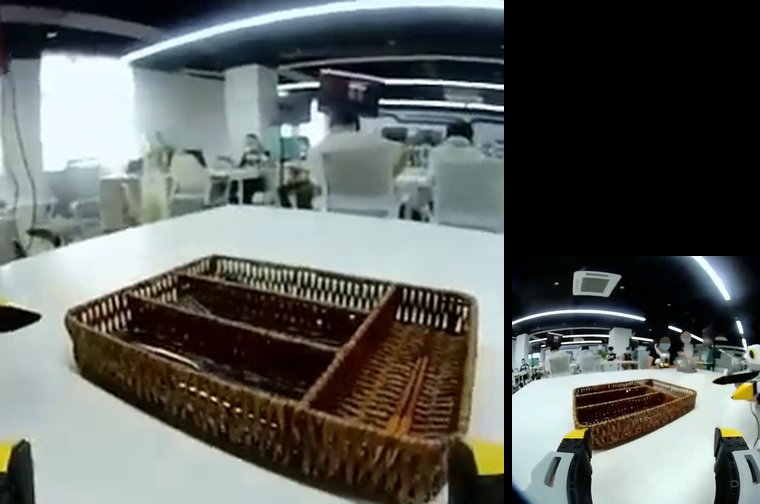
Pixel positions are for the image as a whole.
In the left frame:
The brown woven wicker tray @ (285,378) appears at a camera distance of 30 centimeters.
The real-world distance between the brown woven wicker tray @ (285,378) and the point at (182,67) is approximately 571 centimeters.
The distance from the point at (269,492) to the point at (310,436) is 5 centimeters.
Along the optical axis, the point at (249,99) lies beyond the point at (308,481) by 520 centimeters.
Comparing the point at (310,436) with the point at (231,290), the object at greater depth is the point at (231,290).
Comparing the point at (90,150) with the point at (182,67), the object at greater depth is the point at (182,67).
